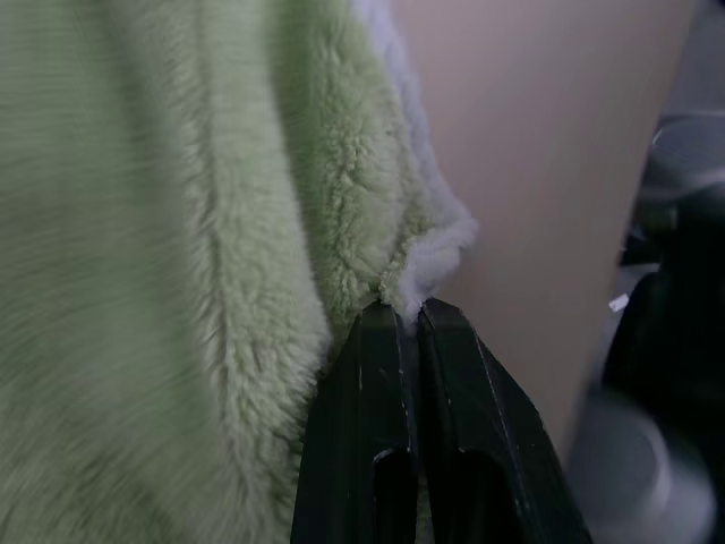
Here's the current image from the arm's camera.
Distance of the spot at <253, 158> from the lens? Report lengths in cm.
8.4 cm

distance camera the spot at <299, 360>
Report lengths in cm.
7.7 cm

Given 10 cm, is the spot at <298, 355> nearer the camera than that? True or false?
true

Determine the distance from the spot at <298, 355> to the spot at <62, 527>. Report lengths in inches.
1.9 in

